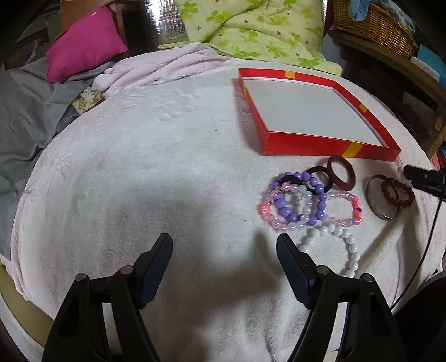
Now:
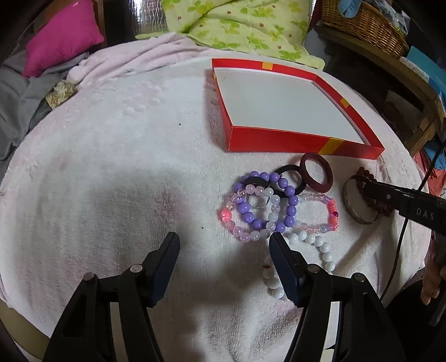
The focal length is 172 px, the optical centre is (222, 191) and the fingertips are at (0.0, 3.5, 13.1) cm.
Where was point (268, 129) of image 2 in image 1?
[299, 134]
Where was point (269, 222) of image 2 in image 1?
[303, 215]
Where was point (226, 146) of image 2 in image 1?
[261, 149]
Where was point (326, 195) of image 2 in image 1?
[350, 192]
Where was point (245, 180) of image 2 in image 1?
[281, 179]
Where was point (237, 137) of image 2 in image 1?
[272, 142]
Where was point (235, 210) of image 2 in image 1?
[273, 205]
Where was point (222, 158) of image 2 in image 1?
[259, 160]
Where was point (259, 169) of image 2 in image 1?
[292, 170]
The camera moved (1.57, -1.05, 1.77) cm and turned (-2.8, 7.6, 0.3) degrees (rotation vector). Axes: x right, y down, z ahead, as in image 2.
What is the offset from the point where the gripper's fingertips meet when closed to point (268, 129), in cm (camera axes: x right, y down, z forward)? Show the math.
Match in image 1: (299, 134)
Lens distortion: too large to triangulate
Depth by eye ~ 15.0 cm
Right of the camera ~ 4.3 cm
Down from the camera ~ -5.8 cm
From the fingertips = (right, down, depth) - fingertips = (4.3, -5.8, 15.0) - (0.0, 3.5, 13.1) = (4.3, -9.3, 1.9) cm
Would closing now pinch that exact spot? no
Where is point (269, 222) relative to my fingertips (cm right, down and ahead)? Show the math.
Match in image 1: (303, 215)
Lens distortion: small
Without the rotation = (303, 215) rotated by (2.8, -7.6, -0.3) degrees = (276, 205)
Parallax in y = 205 - 222 = -17 px
Pixels from centre = 205 - 191 = 14 px
Depth = (focal length * move down - pixels from centre * move ahead) / parallax = (172 * (-1.05) - 14 * 1.77) / (-17) = (-180.6 - 24.78) / (-17) = -205.38 / (-17) = 12.1 cm
Right of the camera ~ 3.4 cm
Down from the camera ~ 2.3 cm
From the fingertips = (right, down, depth) - fingertips = (3.4, 2.3, 12.1) - (0.0, 3.5, 13.1) = (3.4, -1.2, -1.0) cm
Would closing now pinch that exact spot? maybe
